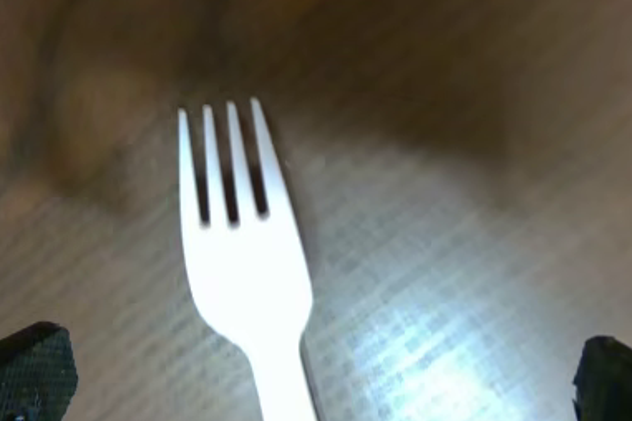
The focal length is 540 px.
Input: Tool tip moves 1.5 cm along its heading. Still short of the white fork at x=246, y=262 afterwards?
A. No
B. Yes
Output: B
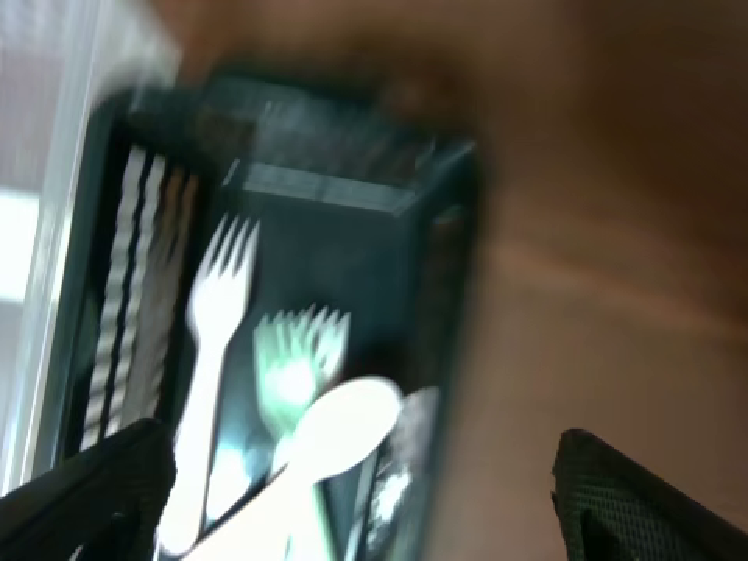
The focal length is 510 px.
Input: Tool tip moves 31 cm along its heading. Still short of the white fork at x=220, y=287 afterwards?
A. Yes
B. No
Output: B
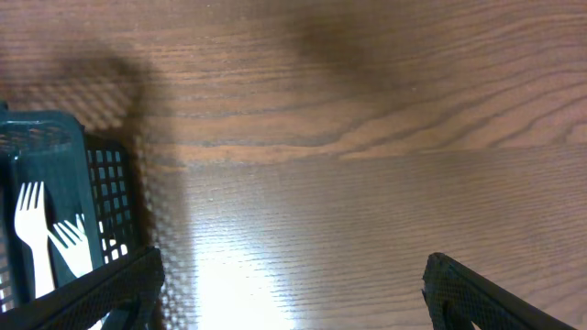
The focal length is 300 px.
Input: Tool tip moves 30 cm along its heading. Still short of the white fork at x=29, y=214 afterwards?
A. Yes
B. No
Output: B
